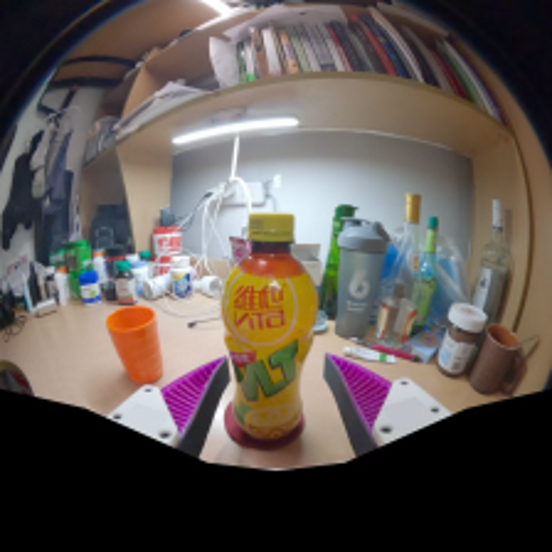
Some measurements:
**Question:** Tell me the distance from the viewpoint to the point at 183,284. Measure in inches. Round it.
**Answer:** 20 inches.

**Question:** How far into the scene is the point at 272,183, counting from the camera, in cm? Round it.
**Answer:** 66 centimeters.

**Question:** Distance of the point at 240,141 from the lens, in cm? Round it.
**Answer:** 66 centimeters.

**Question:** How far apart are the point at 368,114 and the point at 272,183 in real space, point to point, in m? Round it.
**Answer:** 0.41 meters.

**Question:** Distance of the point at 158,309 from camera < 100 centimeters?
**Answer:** Yes.

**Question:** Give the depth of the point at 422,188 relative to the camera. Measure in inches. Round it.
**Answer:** 19 inches.

